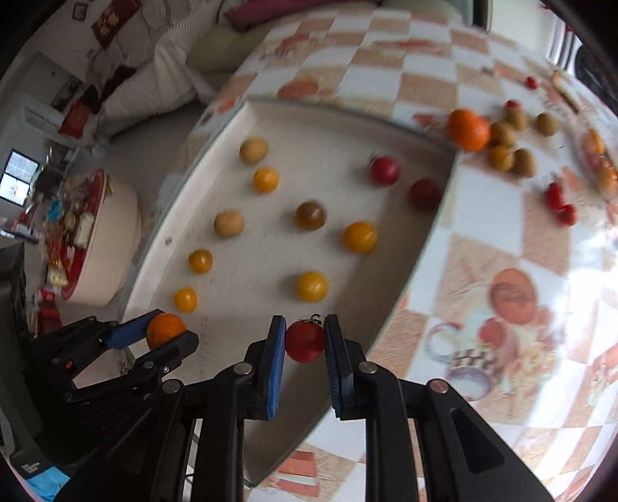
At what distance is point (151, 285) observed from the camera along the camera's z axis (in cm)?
21.4

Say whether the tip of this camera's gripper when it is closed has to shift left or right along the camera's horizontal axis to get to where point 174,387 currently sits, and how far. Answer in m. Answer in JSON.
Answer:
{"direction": "left", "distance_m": 0.045}

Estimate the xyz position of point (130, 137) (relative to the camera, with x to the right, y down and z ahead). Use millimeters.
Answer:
(-1531, -1121, 1465)

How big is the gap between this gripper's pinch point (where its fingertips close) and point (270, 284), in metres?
0.057

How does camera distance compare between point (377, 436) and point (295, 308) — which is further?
point (295, 308)

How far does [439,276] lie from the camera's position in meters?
0.145

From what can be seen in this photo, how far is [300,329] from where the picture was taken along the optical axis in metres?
0.113

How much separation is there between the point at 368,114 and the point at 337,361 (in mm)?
168

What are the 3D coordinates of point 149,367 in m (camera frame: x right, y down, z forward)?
(-0.091, 0.062, 0.109)

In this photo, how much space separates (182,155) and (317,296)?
0.843 feet

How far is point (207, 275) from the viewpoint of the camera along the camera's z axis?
0.645ft

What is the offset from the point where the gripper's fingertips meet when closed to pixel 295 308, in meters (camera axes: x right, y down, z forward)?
(-0.007, -0.005, 0.038)

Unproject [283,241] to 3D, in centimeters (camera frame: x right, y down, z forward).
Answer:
(-1.5, -1.7, 18.1)

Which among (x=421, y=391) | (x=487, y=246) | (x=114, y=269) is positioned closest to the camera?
(x=421, y=391)

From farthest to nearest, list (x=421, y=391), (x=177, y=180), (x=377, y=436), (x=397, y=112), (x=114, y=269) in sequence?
(x=114, y=269)
(x=177, y=180)
(x=397, y=112)
(x=421, y=391)
(x=377, y=436)

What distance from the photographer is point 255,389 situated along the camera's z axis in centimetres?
7.2

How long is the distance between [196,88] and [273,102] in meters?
1.055

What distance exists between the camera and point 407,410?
6.5 cm

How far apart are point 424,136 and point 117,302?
1.484 m

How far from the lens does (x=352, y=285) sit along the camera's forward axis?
15.9 cm

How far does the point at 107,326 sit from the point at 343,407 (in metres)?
0.179

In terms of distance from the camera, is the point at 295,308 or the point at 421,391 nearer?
the point at 421,391

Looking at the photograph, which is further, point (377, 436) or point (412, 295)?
point (412, 295)

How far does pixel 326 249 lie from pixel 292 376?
9.5 cm

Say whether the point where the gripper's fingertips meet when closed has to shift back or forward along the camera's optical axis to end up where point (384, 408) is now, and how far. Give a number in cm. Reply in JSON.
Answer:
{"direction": "back", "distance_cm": 7.3}

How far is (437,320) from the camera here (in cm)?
13.9

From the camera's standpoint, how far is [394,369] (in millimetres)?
142
